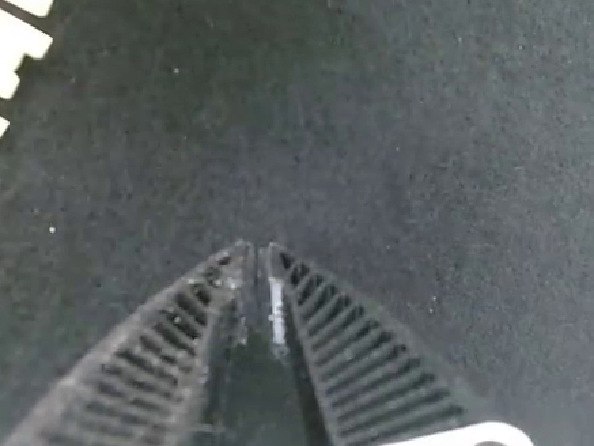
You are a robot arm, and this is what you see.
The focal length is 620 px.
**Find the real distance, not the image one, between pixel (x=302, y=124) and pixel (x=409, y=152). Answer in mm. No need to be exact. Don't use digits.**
Thirty-two millimetres

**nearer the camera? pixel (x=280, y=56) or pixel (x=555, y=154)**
Pixel (x=280, y=56)

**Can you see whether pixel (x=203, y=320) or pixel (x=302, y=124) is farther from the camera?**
Pixel (x=302, y=124)

